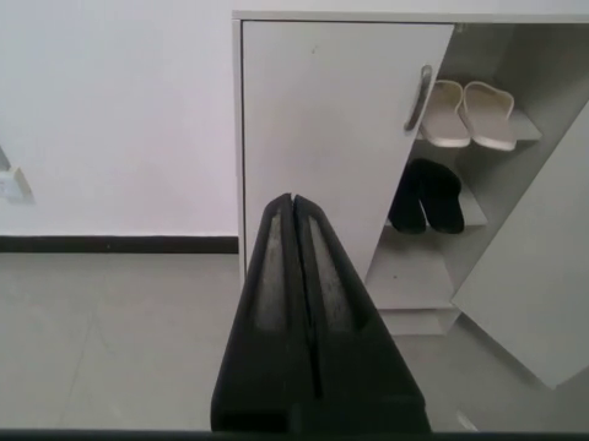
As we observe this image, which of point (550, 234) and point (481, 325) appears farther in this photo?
point (481, 325)

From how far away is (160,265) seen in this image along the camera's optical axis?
121.4 cm

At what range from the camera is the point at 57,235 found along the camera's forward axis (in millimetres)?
1159

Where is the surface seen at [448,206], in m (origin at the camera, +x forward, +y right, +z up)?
(0.934, 0.344, 0.032)

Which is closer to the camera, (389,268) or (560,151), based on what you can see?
(560,151)

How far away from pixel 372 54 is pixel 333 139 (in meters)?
0.14

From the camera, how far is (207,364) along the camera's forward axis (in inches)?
40.61

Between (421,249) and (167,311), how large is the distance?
2.439 ft

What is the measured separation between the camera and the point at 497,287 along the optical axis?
911 millimetres

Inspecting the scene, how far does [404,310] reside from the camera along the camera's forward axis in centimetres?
114.8

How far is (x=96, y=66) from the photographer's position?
31.88 inches

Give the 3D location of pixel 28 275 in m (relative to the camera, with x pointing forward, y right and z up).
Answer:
(1.151, -0.815, -0.167)

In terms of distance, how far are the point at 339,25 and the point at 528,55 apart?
50.9 cm

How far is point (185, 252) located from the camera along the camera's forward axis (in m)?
1.24

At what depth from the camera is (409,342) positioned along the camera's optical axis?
113.7 centimetres

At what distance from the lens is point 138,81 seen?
83.9cm

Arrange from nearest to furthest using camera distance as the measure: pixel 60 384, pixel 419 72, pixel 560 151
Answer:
pixel 419 72 → pixel 560 151 → pixel 60 384

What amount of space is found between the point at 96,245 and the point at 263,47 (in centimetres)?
95.3

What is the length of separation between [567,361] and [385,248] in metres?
0.47

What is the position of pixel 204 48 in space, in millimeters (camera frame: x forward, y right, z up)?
(800, -184, 350)

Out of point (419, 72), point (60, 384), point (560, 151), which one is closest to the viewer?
point (419, 72)

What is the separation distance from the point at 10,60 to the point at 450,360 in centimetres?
128.4

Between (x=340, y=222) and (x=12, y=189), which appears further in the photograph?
(x=12, y=189)
